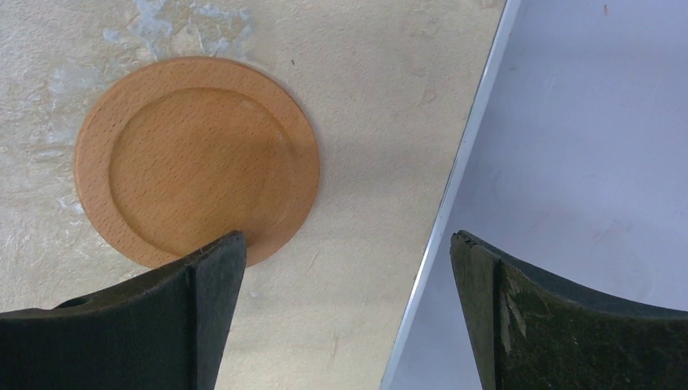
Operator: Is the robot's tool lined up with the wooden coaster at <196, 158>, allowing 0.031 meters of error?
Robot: no
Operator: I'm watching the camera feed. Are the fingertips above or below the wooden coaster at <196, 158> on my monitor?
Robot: below
